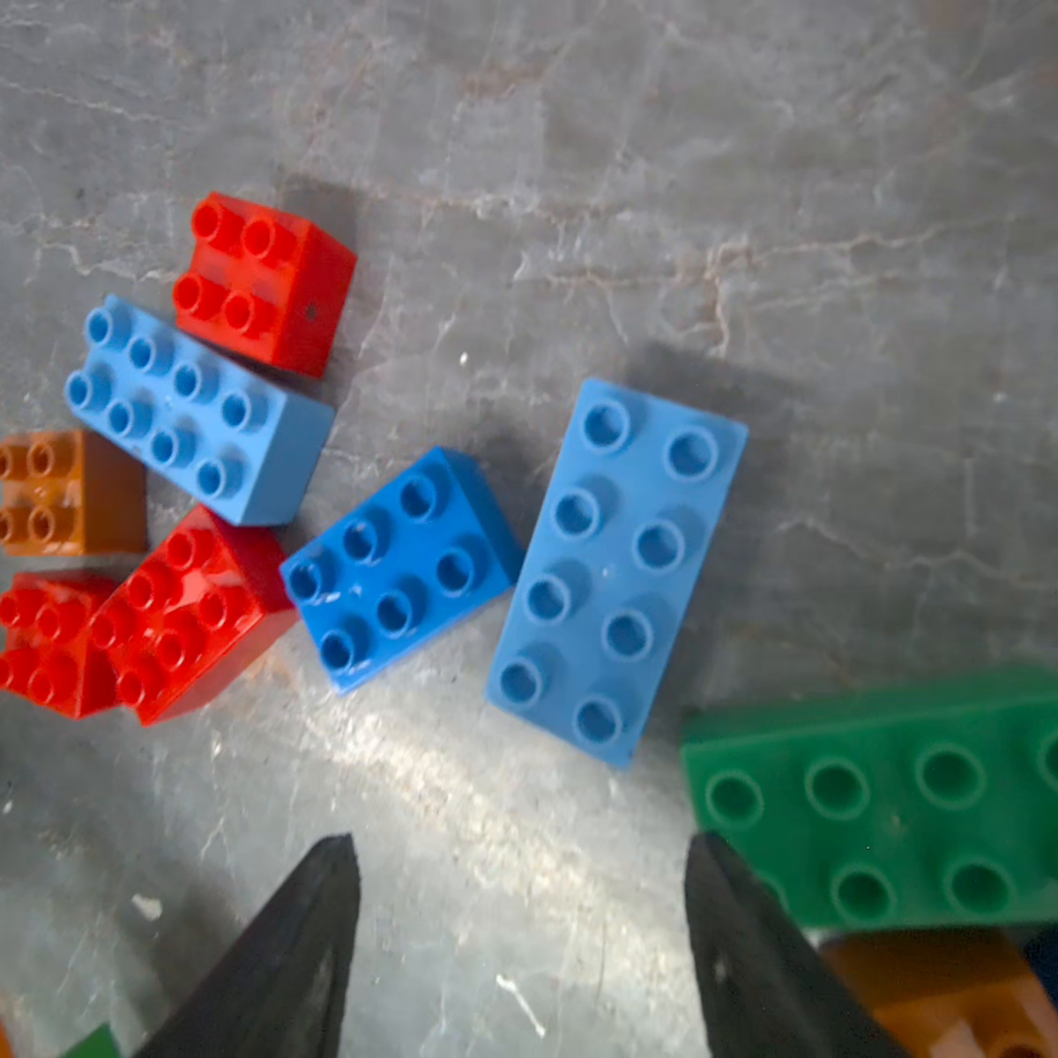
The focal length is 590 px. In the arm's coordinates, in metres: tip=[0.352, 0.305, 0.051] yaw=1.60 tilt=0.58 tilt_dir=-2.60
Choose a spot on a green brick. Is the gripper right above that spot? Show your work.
Green brick: pixel (916, 796)
Going straight down, the gripper lands at: (579, 776)
Error right in the image ~ 0.059 m
Error up in the image ~ 0.010 m (measured in the arm's xy plane; from this camera angle, the point appears below the landing spot)
Image right, in the arm's axes = (cos(yaw), sin(yaw)) = (cos(1.60), sin(1.60)) = (-0.029, 1.000)
Image up, in the arm's axes = (-sin(yaw), cos(yaw)) = (-1.000, -0.029)
Move = error right * image right + error up * image up = 0.059 * (-0.029, 1.000) + 0.010 * (-1.000, -0.029) = (-0.012, 0.059) m
New position = tip + move = (0.352, 0.305) + (-0.012, 0.059) = (0.340, 0.364) m
Length of the move = sqrt((-0.012)**2 + 0.059**2) = 0.060 m
Lined up (within 0.02 m)? 0.060 >= 0.02, so no
